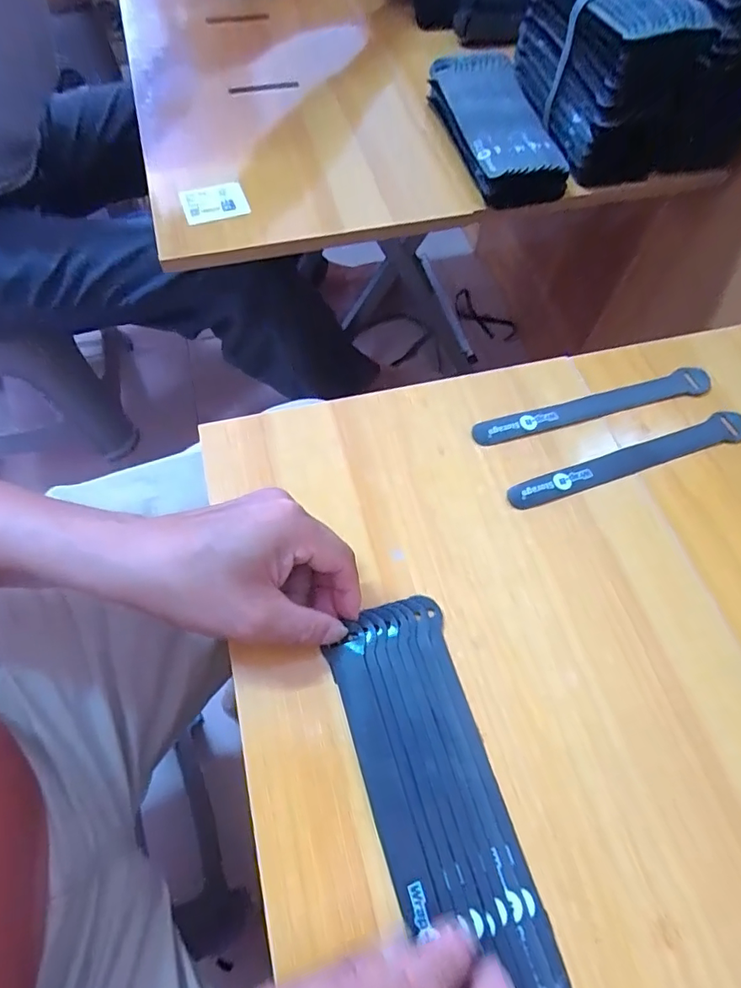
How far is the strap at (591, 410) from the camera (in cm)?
39.3
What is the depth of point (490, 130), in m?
0.524
